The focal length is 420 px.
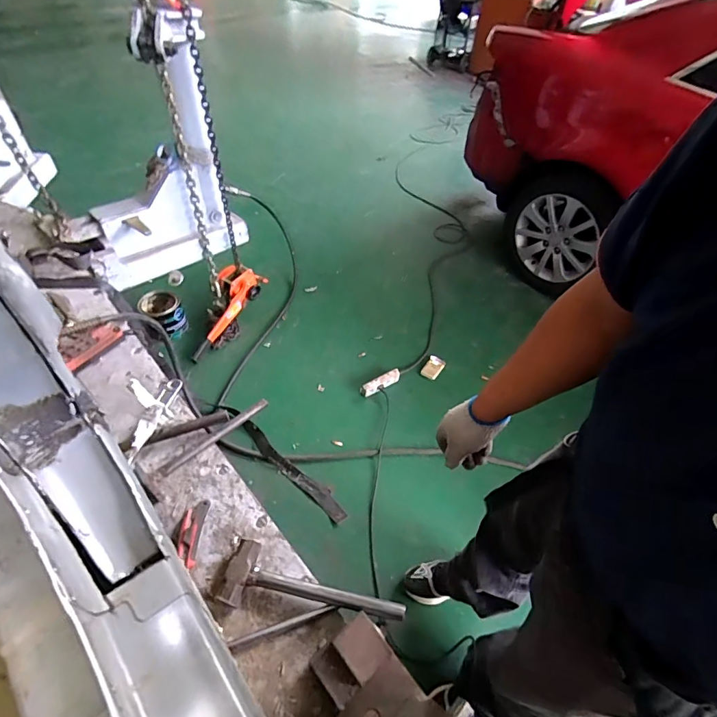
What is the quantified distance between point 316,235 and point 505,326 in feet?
3.891

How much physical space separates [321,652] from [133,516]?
455mm

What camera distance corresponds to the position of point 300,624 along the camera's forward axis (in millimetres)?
737

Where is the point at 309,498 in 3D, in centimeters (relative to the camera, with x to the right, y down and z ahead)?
(-15.7, 46.4, 141.8)

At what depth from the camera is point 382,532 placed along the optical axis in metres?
1.350

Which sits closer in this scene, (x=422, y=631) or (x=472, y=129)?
(x=422, y=631)

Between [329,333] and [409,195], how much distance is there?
1339 millimetres

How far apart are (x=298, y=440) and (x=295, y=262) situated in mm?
999

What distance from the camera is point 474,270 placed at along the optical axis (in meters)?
2.254

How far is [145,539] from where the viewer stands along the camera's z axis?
0.405 metres

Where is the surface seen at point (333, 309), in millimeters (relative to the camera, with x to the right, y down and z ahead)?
(-116, -239, 2048)

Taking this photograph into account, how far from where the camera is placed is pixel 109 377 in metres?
1.071

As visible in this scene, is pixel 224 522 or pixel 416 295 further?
pixel 416 295

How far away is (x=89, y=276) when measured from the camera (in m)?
1.311

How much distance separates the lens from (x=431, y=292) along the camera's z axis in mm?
2105

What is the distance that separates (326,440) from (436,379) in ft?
1.713

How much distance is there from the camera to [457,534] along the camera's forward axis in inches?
52.55

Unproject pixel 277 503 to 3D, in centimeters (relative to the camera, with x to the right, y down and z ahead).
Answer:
(-25.7, 46.9, 139.2)

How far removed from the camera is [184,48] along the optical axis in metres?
1.251

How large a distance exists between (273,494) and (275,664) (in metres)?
0.726

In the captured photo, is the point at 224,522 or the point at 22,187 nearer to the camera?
the point at 224,522

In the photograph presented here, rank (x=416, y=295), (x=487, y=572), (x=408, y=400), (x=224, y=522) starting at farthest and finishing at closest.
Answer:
(x=416, y=295) → (x=408, y=400) → (x=487, y=572) → (x=224, y=522)

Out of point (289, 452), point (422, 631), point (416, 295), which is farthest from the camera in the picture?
point (416, 295)
